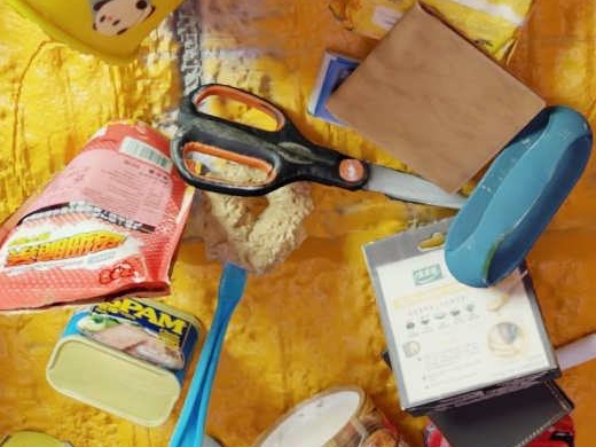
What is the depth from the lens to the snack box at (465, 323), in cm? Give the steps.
Edges: (434, 221), (483, 399)
True span parallel to the image plane ~ 13.4 cm
Span in pixels = sqrt((483 - 434)**2 + (399 - 221)**2) = 185 px
Focal length ~ 1050 px
Depth = focal length * true span / span in pixels = 1050 * 13.4 / 185 = 76.1 cm
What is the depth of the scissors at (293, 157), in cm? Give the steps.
Edges: (176, 116), (457, 209)
True span parallel to the image plane ~ 21.1 cm
Span in pixels = sqrt((457 - 176)**2 + (209 - 116)**2) = 296 px
Depth = focal length * true span / span in pixels = 1050 * 21.1 / 296 = 74.8 cm
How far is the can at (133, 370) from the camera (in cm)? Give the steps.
Edges: (60, 335), (183, 384)
True span parallel to the image plane ~ 10.0 cm
Span in pixels = sqrt((183 - 60)**2 + (384 - 335)**2) = 132 px
Depth = focal length * true span / span in pixels = 1050 * 10.0 / 132 = 79.5 cm
